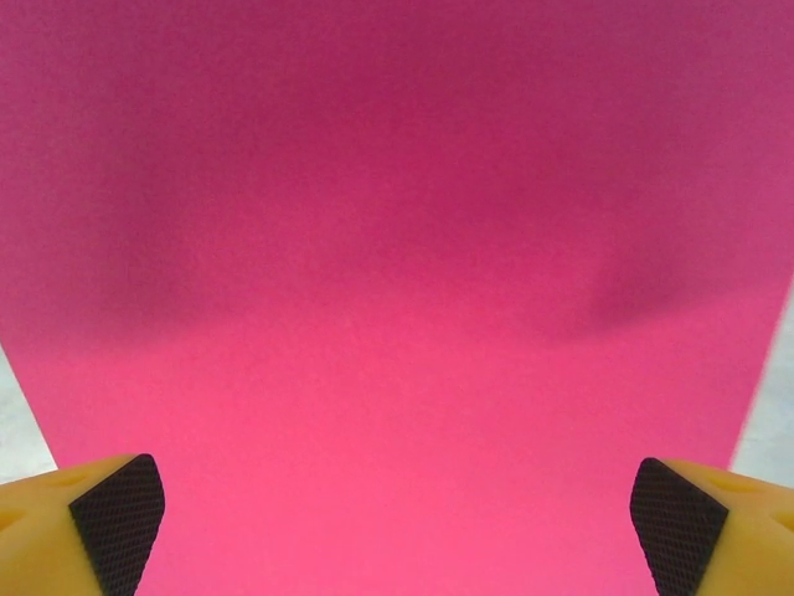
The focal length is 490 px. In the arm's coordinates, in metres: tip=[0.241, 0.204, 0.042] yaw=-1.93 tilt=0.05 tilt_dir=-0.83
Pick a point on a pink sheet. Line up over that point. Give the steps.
Pink sheet: pixel (401, 267)
Where the gripper would land: (394, 383)
Offset right in the image ≈ 0.002 m
Offset up in the image ≈ 0.032 m
Image right, in the arm's axes = (cos(yaw), sin(yaw)) = (cos(-1.93), sin(-1.93)) = (-0.352, -0.936)
Image up, in the arm's axes = (-sin(yaw), cos(yaw)) = (0.936, -0.352)
Move = offset right · image right + offset up · image up = 0.002 · (-0.352, -0.936) + 0.032 · (0.936, -0.352) = (0.029, -0.013) m
Goal = tip + move = (0.241, 0.204) + (0.029, -0.013) = (0.270, 0.191) m
Length of the move = √(0.029² + (-0.013)²) = 0.032 m
Lined up already (within 0.02 m)? 0.032 ≥ 0.02, so no
